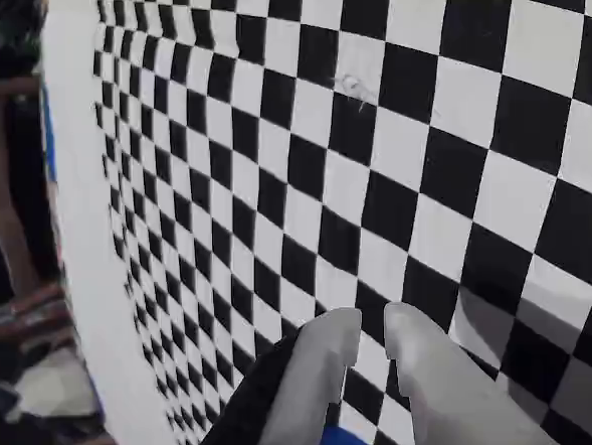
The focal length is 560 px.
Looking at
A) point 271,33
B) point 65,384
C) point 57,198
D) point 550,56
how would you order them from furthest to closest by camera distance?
point 65,384 > point 57,198 > point 271,33 > point 550,56

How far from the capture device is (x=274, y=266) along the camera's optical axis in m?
0.23

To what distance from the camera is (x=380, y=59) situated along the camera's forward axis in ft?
0.51

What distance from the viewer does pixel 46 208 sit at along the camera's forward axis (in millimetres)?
805

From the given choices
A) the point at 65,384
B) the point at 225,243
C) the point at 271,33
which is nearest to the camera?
the point at 271,33

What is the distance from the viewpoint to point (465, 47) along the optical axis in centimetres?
13.0

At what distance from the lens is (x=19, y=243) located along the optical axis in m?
0.77

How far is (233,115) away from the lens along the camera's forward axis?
22.6 cm

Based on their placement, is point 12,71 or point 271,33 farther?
point 12,71

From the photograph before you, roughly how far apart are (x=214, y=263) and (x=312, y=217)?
0.304 feet

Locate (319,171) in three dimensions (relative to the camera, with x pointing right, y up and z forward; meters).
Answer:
(0.008, 0.017, 0.190)

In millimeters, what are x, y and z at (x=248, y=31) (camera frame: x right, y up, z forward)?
(-19, 74, 204)

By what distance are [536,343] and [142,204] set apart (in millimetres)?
268

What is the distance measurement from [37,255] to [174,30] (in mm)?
655

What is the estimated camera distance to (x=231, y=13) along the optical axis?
0.21 metres

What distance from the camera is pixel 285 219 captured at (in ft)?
0.70

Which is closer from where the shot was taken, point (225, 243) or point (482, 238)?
point (482, 238)

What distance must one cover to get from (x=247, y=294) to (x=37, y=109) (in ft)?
2.74

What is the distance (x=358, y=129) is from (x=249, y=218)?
82 millimetres

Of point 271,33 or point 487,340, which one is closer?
point 487,340

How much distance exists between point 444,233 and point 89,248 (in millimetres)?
424

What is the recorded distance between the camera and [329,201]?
189mm

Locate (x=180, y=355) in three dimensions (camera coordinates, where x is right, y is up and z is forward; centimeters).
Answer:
(-8.1, -9.1, 36.2)
